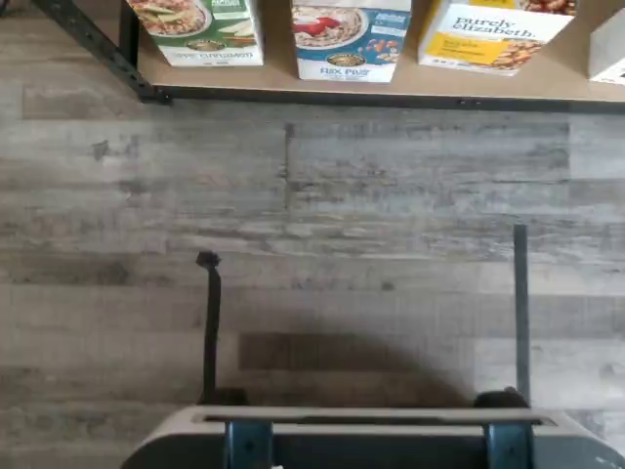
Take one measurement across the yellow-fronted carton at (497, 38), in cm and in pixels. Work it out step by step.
Real size ≈ 15.7 cm
Edge pixels: (422, 38), (554, 38)
Size in pixels = 554 − 422 = 132 px
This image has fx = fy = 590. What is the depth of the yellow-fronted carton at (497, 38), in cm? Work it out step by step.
Distance = focal length × real size ÷ size in pixels = 590 × 15.7 ÷ 132 = 70.2 cm
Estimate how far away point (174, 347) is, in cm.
89.0
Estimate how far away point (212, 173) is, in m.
0.890
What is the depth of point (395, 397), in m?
0.880
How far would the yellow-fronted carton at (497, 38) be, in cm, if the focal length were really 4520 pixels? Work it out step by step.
Distance = focal length × real size ÷ size in pixels = 4520 × 15.7 ÷ 132 = 537.6 cm
